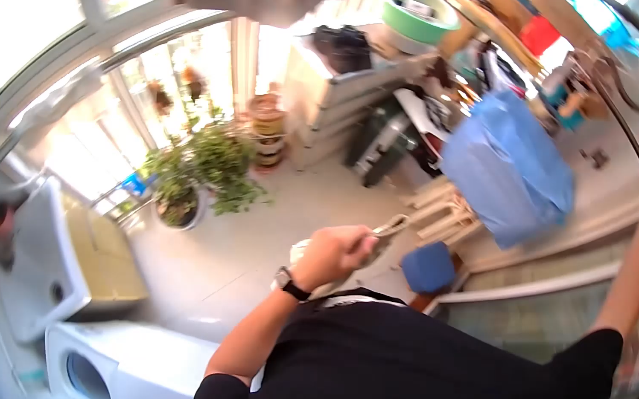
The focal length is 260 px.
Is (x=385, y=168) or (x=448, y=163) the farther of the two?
(x=385, y=168)

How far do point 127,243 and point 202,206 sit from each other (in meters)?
0.534

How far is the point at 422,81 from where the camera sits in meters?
1.537

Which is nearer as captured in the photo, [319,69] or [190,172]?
[319,69]

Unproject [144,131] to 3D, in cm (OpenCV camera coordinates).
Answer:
(-82.6, -30.6, 99.9)

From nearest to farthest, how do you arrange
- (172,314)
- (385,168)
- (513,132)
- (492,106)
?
(513,132), (492,106), (172,314), (385,168)

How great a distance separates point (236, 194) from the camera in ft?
4.016

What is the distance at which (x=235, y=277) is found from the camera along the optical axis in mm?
1507

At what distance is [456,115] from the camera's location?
1.498 meters

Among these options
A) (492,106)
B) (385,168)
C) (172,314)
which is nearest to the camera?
(492,106)

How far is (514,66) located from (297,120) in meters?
1.533

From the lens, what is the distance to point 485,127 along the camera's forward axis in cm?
98.2

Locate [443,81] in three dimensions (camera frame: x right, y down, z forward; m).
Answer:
(0.832, -0.793, 1.495)

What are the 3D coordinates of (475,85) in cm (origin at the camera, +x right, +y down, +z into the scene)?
(93.8, -68.4, 127.4)

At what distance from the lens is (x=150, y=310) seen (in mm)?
1114

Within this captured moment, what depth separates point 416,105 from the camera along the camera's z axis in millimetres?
1200

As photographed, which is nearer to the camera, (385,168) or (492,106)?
(492,106)

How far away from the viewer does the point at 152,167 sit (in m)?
1.134

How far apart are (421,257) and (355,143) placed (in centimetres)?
80.1

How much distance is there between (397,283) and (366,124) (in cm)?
102.2

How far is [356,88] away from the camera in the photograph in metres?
1.093

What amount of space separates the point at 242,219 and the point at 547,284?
1.823m

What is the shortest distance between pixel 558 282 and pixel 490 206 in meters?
0.676
